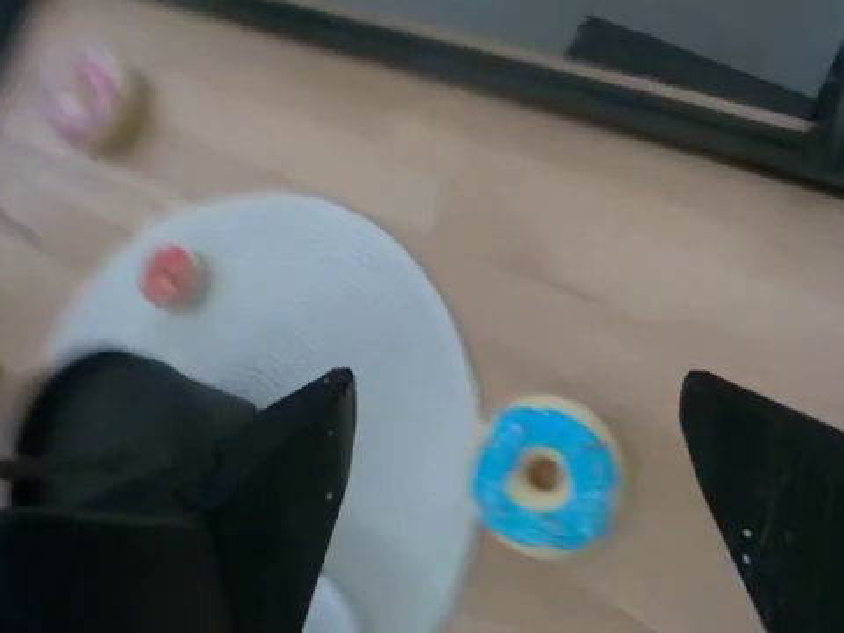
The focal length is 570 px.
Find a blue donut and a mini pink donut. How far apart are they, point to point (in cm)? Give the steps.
Blue donut: at (563, 528), depth ≈ 28.0 cm
Mini pink donut: at (95, 90), depth ≈ 47.1 cm
Offset in the image plane ≈ 46.2 cm
Depth offset = 47.1 - 28.0 = 19.1 cm
Total distance = sqrt(offset in the image plane^2 + depth offset^2) = sqrt(46.2^2 + 19.1^2) = 50.0 cm
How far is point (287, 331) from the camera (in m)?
0.39
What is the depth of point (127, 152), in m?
0.47
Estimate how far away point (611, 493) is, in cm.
27.9
